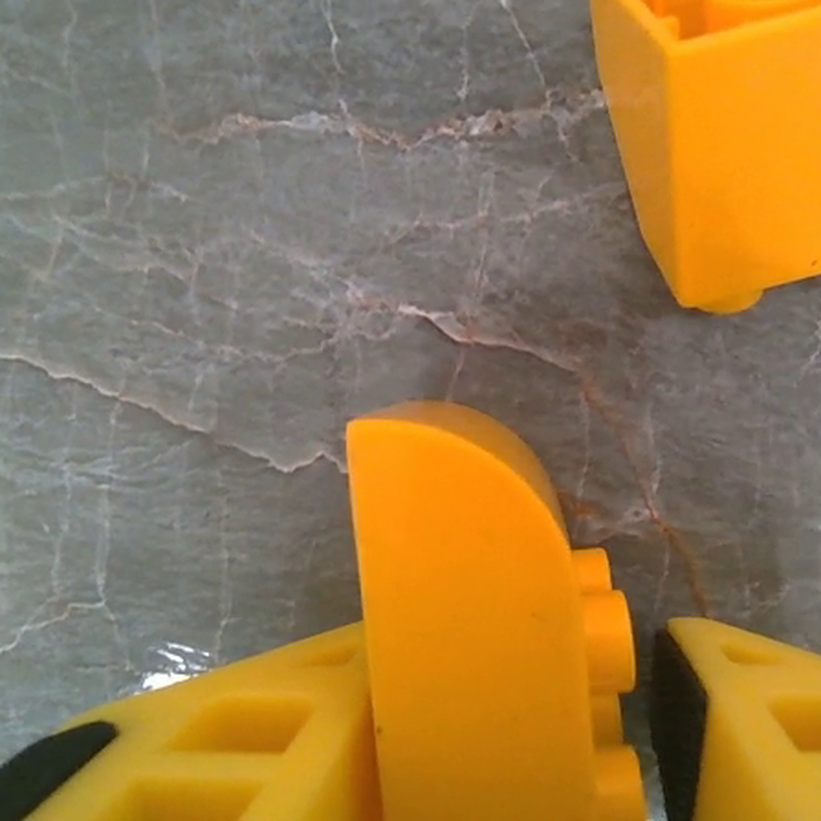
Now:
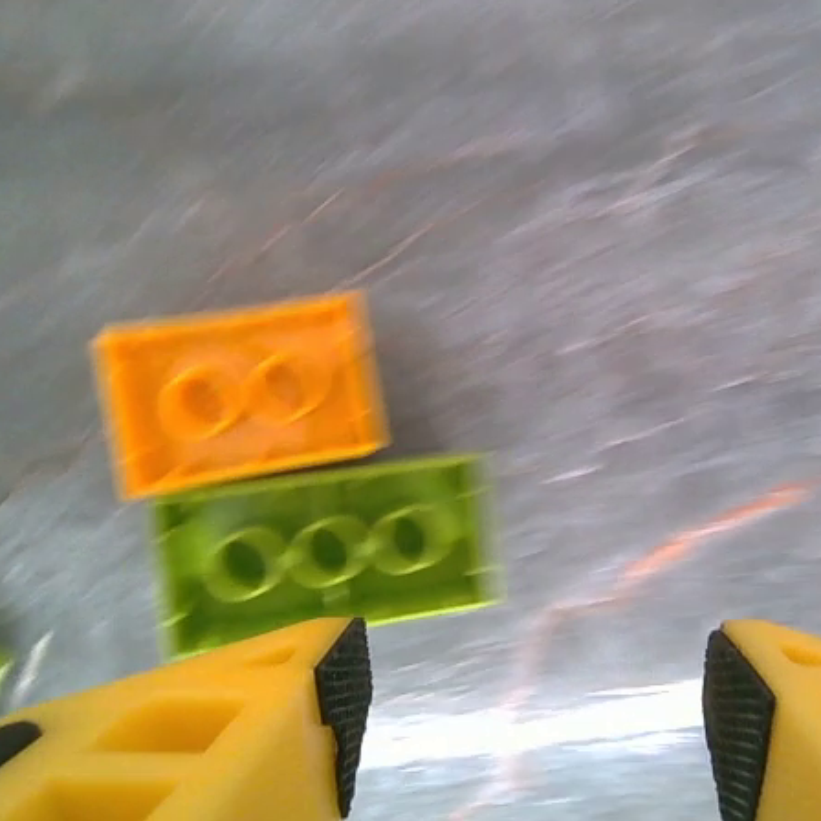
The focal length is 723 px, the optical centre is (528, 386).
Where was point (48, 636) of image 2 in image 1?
out of view
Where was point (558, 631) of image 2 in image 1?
out of view
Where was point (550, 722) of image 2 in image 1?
out of view
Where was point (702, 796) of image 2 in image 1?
out of view
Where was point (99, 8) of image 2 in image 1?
[726, 406]
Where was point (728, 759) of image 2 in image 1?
on the gripper
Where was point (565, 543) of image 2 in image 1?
out of view
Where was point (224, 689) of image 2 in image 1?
on the gripper
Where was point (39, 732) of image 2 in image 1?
on the gripper
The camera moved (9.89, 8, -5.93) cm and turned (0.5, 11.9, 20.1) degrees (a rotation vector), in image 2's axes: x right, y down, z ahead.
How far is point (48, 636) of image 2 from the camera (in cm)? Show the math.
In image 1: out of view, so can't triangulate
Depth by eye ≈ 15.2 cm
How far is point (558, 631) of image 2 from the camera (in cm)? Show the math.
In image 1: out of view, so can't triangulate
Depth by eye ≈ 17.6 cm
